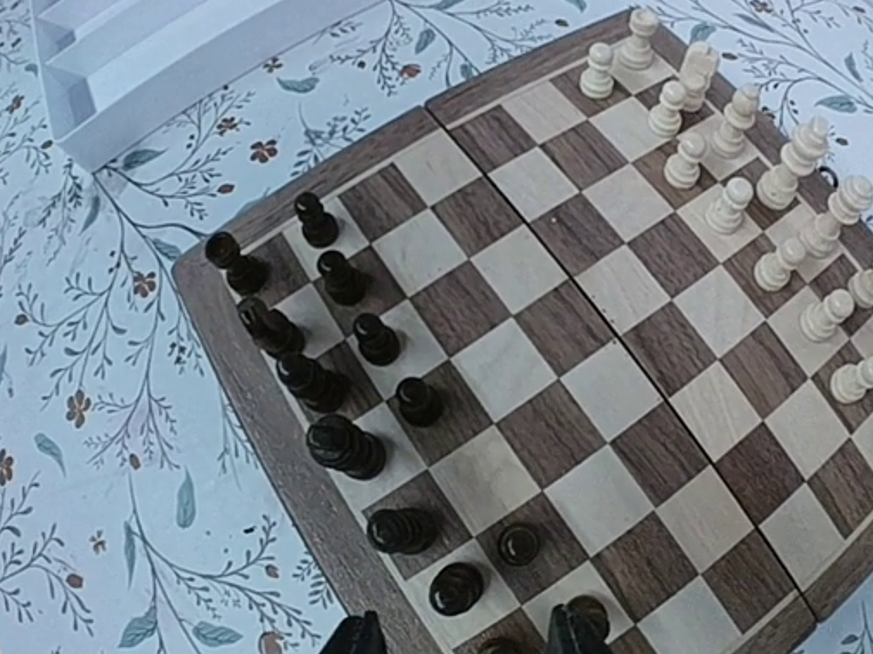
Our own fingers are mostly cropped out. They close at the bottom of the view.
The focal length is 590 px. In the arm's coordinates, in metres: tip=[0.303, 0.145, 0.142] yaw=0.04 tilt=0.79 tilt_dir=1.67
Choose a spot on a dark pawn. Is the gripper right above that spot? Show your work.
Dark pawn: pixel (457, 587)
Going straight down, the gripper lands at: (479, 590)
Gap right in the image ≈ -0.007 m
Gap up in the image ≈ 0.002 m
Image right, in the arm's axes = (cos(yaw), sin(yaw)) = (cos(0.04), sin(0.04)) = (0.999, 0.040)
Image up, in the arm's axes = (-sin(yaw), cos(yaw)) = (-0.040, 0.999)
Move = gap right × image right + gap up × image up = -0.007 × (0.999, 0.040) + 0.002 × (-0.040, 0.999) = (-0.007, 0.002) m
Goal = tip + move = (0.303, 0.145) + (-0.007, 0.002) = (0.296, 0.147) m
Distance to move = √((-0.007)² + 0.002²) = 0.007 m
Lined up (within 0.02 m)? 0.007 < 0.02, so yes
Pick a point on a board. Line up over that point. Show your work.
Board: pixel (630, 388)
Going straight down, the gripper lands at: (479, 590)
Gap right in the image ≈ 0.059 m
Gap up in the image ≈ 0.072 m
Image right, in the arm's axes = (cos(yaw), sin(yaw)) = (cos(0.04), sin(0.04)) = (0.999, 0.040)
Image up, in the arm's axes = (-sin(yaw), cos(yaw)) = (-0.040, 0.999)
Move = gap right × image right + gap up × image up = 0.059 × (0.999, 0.040) + 0.072 × (-0.040, 0.999) = (0.056, 0.074) m
Goal = tip + move = (0.303, 0.145) + (0.056, 0.074) = (0.359, 0.219) m
Distance to move = √(0.056² + 0.074²) = 0.093 m
Lined up before the move (within 0.02 m)? 0.093 ≥ 0.02, so no
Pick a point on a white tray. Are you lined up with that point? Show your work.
White tray: pixel (152, 16)
Going straight down, the gripper lands at: (479, 590)
Gap right in the image ≈ -0.215 m
Gap up in the image ≈ 0.348 m
Image right, in the arm's axes = (cos(yaw), sin(yaw)) = (cos(0.04), sin(0.04)) = (0.999, 0.040)
Image up, in the arm's axes = (-sin(yaw), cos(yaw)) = (-0.040, 0.999)
Move = gap right × image right + gap up × image up = -0.215 × (0.999, 0.040) + 0.348 × (-0.040, 0.999) = (-0.229, 0.339) m
Goal = tip + move = (0.303, 0.145) + (-0.229, 0.339) = (0.074, 0.484) m
Distance to move = √((-0.229)² + 0.339²) = 0.409 m
Lined up (within 0.02 m)? 0.409 ≥ 0.02, so no
